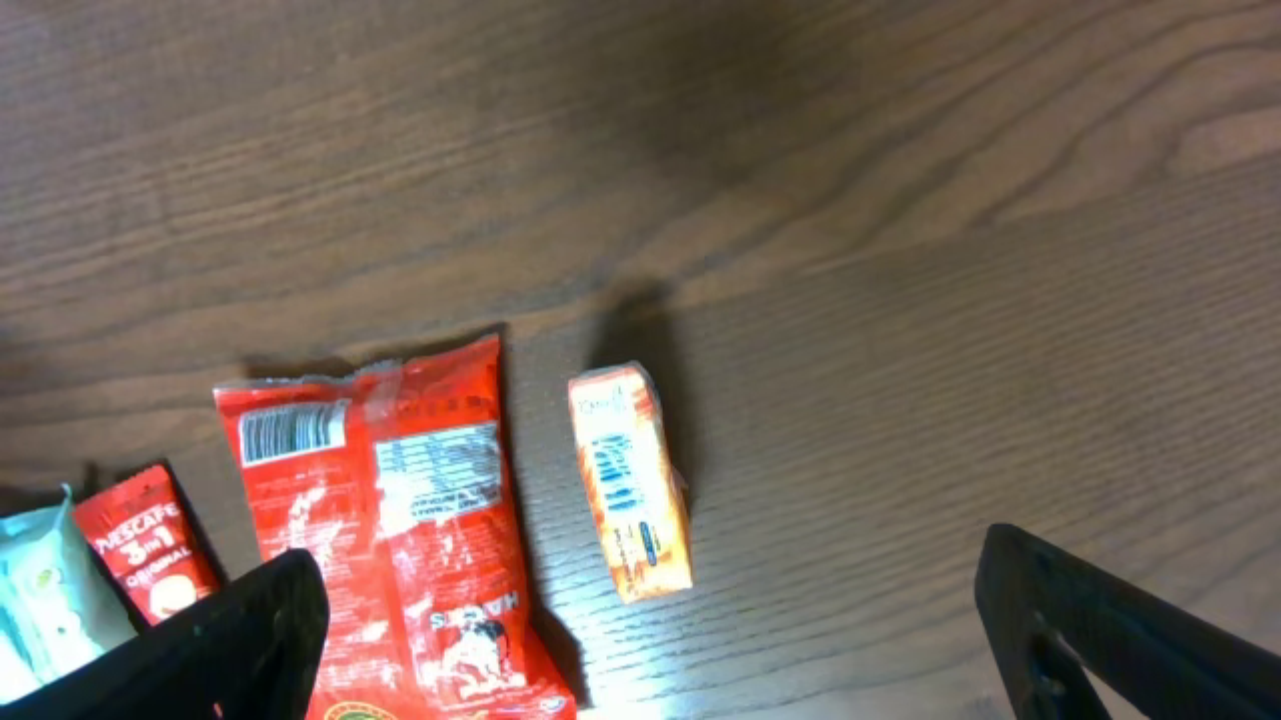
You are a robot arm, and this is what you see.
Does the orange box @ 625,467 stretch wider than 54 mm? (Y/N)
N
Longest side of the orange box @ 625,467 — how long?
76 mm
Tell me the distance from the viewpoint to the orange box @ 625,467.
208 mm
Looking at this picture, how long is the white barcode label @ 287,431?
39 mm
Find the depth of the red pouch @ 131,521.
257 mm
